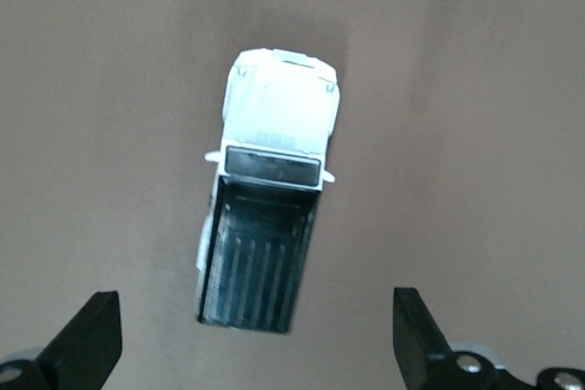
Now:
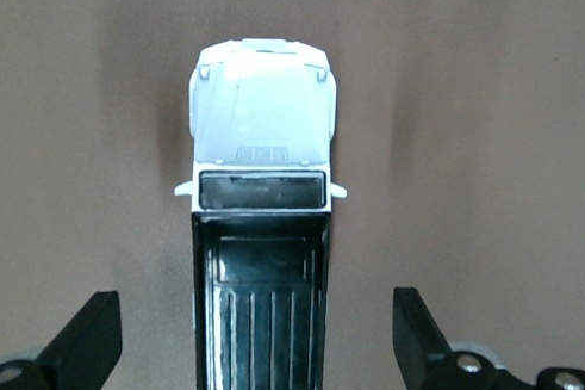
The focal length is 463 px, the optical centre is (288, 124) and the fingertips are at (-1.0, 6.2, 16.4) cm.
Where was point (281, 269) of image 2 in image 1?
[277, 226]
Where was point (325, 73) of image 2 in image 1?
[333, 86]
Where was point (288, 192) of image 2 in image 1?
[291, 171]
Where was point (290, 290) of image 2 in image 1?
[281, 243]
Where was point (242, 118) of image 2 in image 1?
[264, 111]
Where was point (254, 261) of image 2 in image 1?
[258, 217]
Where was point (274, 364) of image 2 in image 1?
[260, 298]
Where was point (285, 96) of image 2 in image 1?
[300, 98]
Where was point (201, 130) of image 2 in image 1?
[232, 114]
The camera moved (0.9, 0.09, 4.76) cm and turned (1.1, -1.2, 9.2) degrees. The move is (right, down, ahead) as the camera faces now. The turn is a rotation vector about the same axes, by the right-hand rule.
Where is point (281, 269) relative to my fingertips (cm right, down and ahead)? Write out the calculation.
In image 1: (277, 226)
Lens distortion: small
Without the rotation = (277, 226) rotated by (-1.1, 1.2, -9.2) degrees = (304, 235)
Parallax in y = 235 − 269 = -34 px
Pixels from centre = 235 − 124 = 111 px
Depth = (focal length × move down − pixels from centre × move ahead) ÷ parallax = (463 × 0.09 − 111 × 4.76) ÷ (-34) = (41.67 − 528.36) ÷ (-34) = -486.69 ÷ (-34) = 14.3 cm
Right of the camera = (x − centre x) × depth ÷ focal length = (281 − 288) × 14.3 ÷ 463 = -0.2 cm
Down from the camera = (y − centre y) × depth ÷ focal length = (269 − 124) × 14.3 ÷ 463 = 4.5 cm
Offset = (right, down, depth) − fingertips = (-0.2, 4.5, 14.3) − (-1.0, 6.2, 16.4) = (0.8, -1.7, -2.1) cm
Is that point where the fingertips would close? no
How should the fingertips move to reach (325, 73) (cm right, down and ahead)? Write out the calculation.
In image 1: (333, 86)
Lens distortion: small, but the point shifts too little to triangulate reliably
Estimated depth ≈ 15.8 cm
Right of the camera = (x − centre x) × depth ÷ focal length = (325 − 288) × 15.8 ÷ 463 = 1.3 cm
Down from the camera = (y − centre y) × depth ÷ focal length = (73 − 124) × 15.8 ÷ 463 = -1.7 cm
Offset = (right, down, depth) − fingertips = (1.3, -1.7, 15.8) − (-1.0, 6.2, 16.4) = (2.3, -7.9, -0.6) cm
Is that point where the fingertips would close? no
